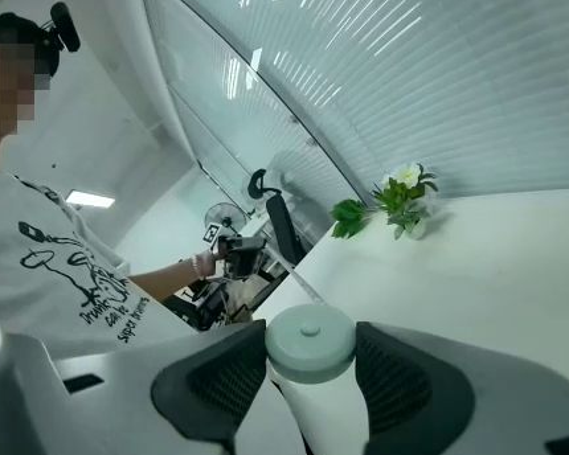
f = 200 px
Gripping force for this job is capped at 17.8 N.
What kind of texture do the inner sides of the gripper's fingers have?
Fine parallel ridges
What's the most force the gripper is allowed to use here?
The gripping force is capped at 17.8 N.
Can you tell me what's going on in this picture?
A gripper with dark fingers holds a round pale green object by a white table with a small plant, while a person in a printed white shirt is at the left holding a device.
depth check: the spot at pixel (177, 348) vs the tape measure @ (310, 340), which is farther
tape measure @ (310, 340)
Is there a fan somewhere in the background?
Yes, there is.
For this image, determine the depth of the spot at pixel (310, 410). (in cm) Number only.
29.0
